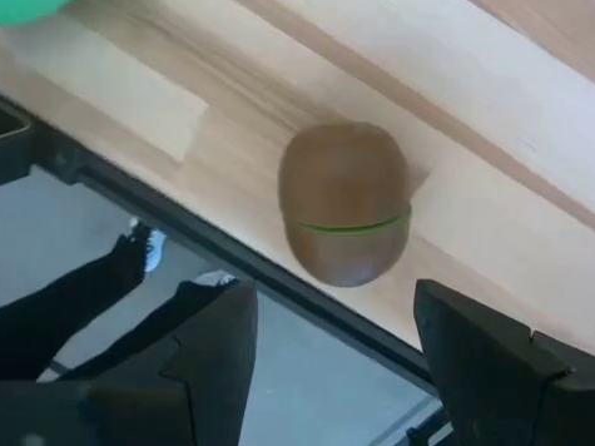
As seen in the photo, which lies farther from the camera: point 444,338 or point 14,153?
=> Point 14,153 lies farther out.
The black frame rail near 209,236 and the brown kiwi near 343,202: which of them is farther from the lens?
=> That would be the black frame rail.
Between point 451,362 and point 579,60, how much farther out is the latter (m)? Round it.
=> 0.06 m behind.
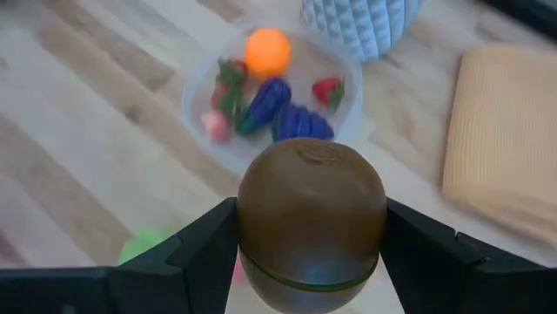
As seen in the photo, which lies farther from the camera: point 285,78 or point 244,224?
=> Point 285,78 lies farther out.
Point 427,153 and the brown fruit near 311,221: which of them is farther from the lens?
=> That would be point 427,153.
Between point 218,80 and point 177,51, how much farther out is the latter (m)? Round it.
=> 0.05 m behind.
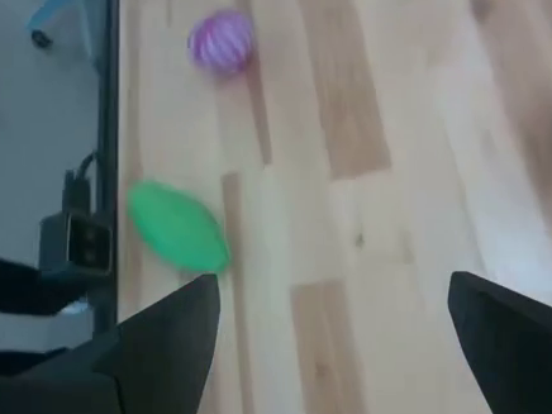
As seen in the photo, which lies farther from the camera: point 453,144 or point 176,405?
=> Point 453,144 lies farther out.
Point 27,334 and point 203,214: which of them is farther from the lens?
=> That would be point 27,334.
